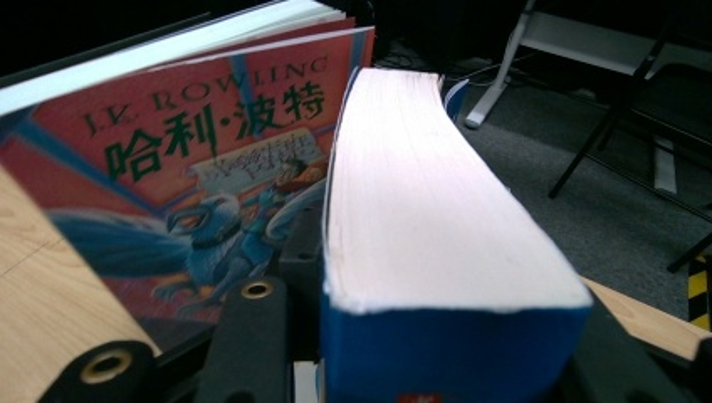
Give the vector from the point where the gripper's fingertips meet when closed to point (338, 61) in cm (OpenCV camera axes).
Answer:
(-1.8, -8.0, 7.9)

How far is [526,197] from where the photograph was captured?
1.369 m

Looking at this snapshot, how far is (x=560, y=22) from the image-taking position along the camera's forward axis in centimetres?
155.2

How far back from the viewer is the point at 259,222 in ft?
0.800

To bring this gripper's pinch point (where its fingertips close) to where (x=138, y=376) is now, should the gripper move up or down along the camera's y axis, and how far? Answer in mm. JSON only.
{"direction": "down", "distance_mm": 22}

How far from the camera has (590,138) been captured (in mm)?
1229

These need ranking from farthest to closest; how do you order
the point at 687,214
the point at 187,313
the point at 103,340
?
the point at 687,214 > the point at 103,340 > the point at 187,313

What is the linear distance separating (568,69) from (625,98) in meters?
0.892

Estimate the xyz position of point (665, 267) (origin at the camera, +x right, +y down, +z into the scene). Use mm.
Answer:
(1021, 218, 1192)

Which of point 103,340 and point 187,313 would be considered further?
point 103,340

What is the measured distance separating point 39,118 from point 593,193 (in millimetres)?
1641

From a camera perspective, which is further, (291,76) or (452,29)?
(452,29)

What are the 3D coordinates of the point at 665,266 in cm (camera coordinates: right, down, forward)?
(102.7, 21.4, 119.9)

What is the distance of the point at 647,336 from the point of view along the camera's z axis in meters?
0.339

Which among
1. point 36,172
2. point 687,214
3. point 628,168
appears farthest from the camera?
point 628,168

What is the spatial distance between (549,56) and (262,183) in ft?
6.826

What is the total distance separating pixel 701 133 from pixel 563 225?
0.450 m

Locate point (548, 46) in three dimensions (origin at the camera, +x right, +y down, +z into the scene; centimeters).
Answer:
(86.5, -69.7, 162.6)

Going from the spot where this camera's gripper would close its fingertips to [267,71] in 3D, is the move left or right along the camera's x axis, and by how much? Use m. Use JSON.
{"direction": "left", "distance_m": 0.051}

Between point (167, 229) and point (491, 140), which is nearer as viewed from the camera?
point (167, 229)

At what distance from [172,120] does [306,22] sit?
84 mm

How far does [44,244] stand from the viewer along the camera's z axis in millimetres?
364

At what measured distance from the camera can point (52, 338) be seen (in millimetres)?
305

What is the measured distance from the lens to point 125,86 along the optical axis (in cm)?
14.4

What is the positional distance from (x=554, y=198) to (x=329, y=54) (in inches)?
55.70

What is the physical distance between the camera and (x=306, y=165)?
0.777 ft

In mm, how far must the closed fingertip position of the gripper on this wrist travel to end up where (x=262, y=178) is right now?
129
